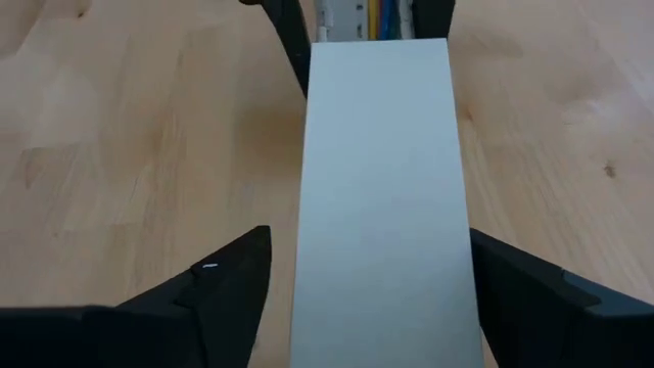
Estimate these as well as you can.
the flat white cover at (383, 184) separation from fingertips (cm): 2.5
